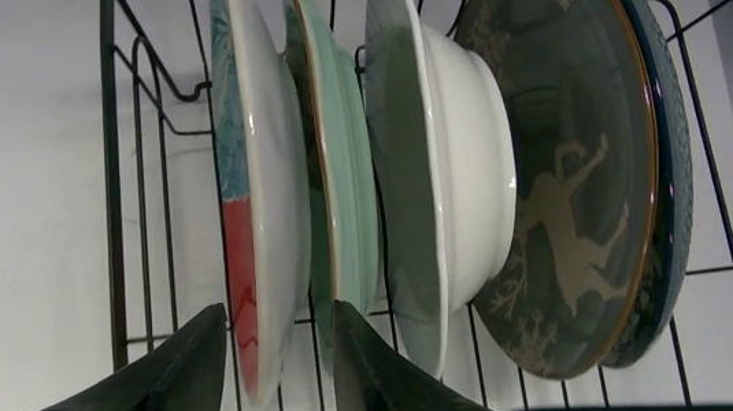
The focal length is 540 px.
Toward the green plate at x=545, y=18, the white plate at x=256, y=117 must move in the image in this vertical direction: up.
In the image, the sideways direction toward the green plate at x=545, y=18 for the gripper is right.
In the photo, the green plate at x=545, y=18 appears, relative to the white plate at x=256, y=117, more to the right.
